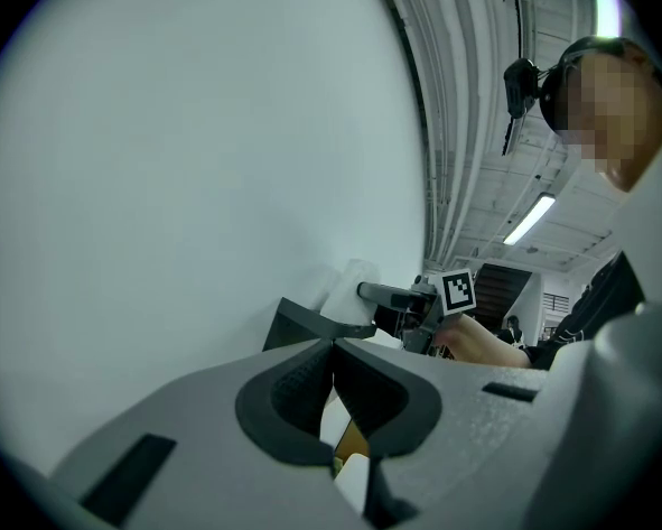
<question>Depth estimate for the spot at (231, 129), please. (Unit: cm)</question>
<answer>The distance from the camera to the spot at (231, 129) is 11 centimetres.</answer>
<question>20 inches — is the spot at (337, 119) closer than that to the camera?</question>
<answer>Yep</answer>
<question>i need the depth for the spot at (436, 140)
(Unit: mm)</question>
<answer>The spot at (436, 140) has a depth from the camera of 1140 millimetres.</answer>
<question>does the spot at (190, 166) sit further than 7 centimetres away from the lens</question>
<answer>Yep</answer>
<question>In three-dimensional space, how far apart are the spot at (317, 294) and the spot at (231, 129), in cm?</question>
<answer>The distance of the spot at (317, 294) from the spot at (231, 129) is about 25 centimetres.</answer>
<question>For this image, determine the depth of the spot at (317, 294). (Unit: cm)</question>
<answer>The spot at (317, 294) lies at roughly 28 centimetres from the camera.</answer>
